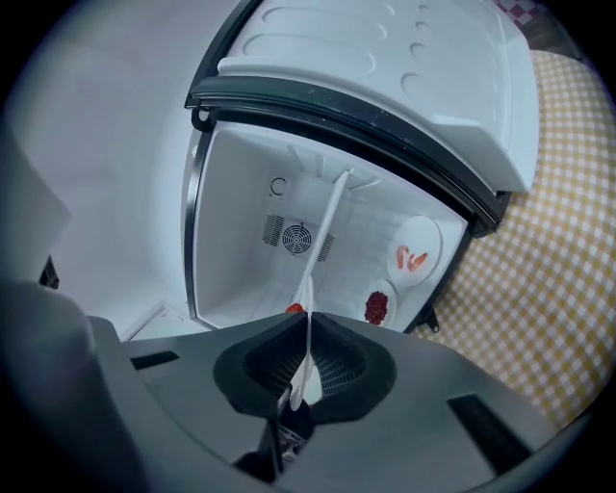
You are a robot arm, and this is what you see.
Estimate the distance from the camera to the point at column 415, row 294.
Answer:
approx. 23.4 centimeters
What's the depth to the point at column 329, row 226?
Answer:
approx. 39.7 centimeters
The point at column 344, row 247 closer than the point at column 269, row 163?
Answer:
no
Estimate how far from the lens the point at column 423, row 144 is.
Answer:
approx. 10.0 centimeters
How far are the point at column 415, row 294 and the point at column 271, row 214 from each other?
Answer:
approx. 39.3 centimeters
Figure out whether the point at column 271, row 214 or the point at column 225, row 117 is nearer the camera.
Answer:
the point at column 225, row 117
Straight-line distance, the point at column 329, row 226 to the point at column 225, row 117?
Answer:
approx. 32.9 centimeters
